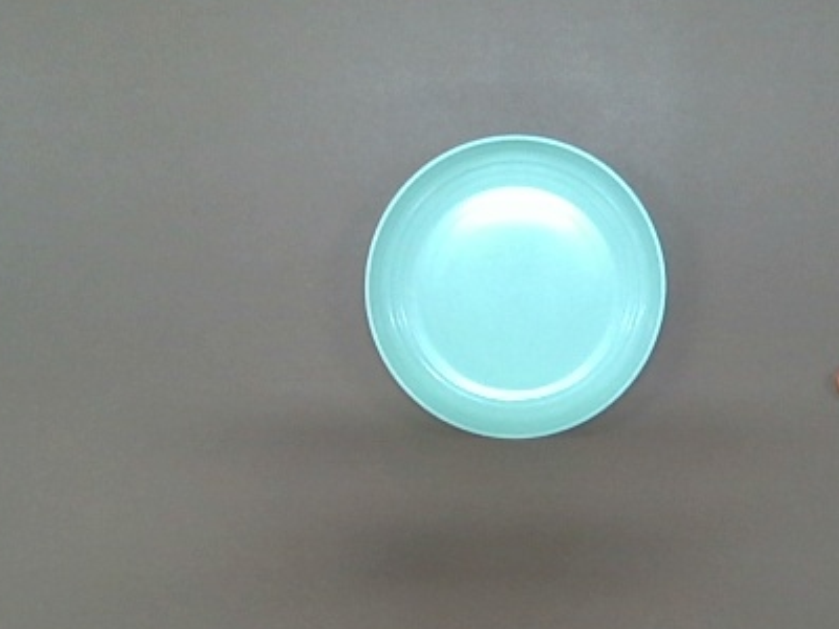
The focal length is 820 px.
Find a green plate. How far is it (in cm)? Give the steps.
Position in the image: (514, 288)
Endpoints: (407, 395), (624, 178)
Size in pixels = sqrt((624 - 407)^2 + (395 - 178)^2) = 307 px
Actual size: about 19.9 cm
Depth = focal length * actual size / size in pixels = 820 * 19.9 / 307 = 53.2 cm
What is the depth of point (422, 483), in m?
0.589
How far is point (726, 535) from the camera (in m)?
0.588
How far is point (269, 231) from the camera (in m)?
0.557
